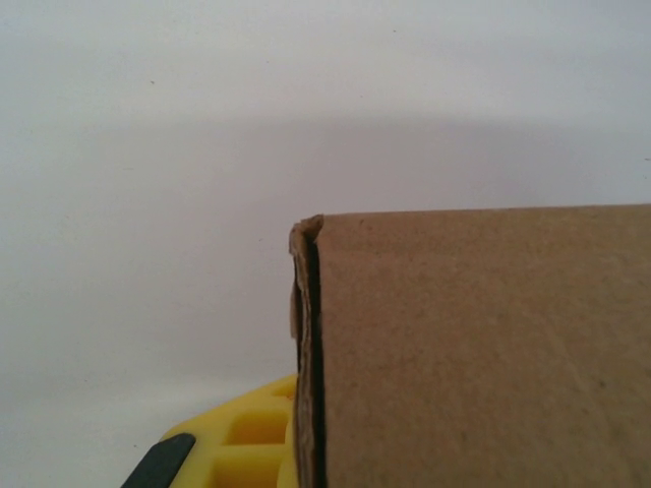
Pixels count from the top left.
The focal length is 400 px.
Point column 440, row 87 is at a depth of 313 millimeters.
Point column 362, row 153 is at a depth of 268 millimeters.
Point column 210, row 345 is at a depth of 196 millimeters.
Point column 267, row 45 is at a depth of 288 millimeters.
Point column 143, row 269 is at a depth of 204 millimeters.
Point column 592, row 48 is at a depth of 388 millimeters.
